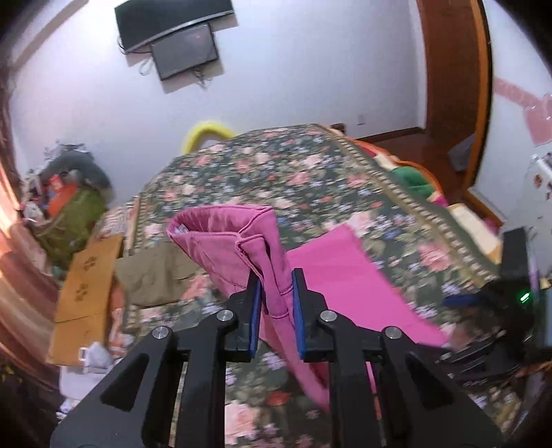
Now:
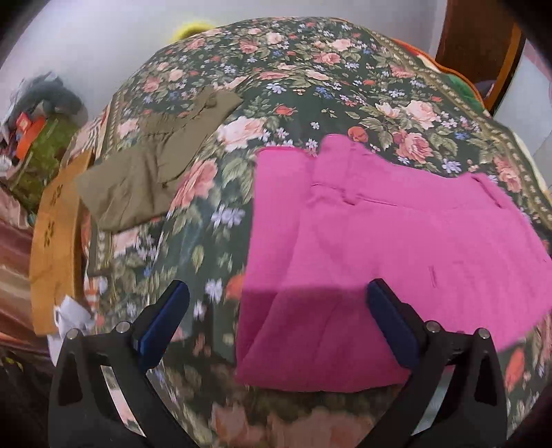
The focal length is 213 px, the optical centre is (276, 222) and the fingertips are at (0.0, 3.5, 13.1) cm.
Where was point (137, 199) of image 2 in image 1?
[160, 287]
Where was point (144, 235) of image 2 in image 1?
[164, 312]
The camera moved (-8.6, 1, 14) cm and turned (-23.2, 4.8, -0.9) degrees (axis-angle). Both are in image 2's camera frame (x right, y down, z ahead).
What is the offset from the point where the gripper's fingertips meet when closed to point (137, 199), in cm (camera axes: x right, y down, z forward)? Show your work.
Same point in image 1: (160, 287)
Lens distortion: too large to triangulate
Depth by eye ~ 26.7 cm
Right of the camera ~ -20.8 cm
Down from the camera ~ -3.4 cm
From the fingertips = (right, down, depth) - fingertips = (-20.8, -3.4, 26.7) - (0.0, 3.5, 13.1) = (-20.8, -6.9, 13.6) cm
Is that point where the fingertips would close? no
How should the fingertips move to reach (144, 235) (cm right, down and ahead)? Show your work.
Same point in image 1: (164, 312)
Lens distortion: too large to triangulate
Depth by eye ~ 25.7 cm
Right of the camera ~ -18.6 cm
Down from the camera ~ 1.8 cm
From the fingertips = (right, down, depth) - fingertips = (-18.6, 1.8, 25.7) - (0.0, 3.5, 13.1) = (-18.6, -1.7, 12.6) cm
Is that point where the fingertips would close? no
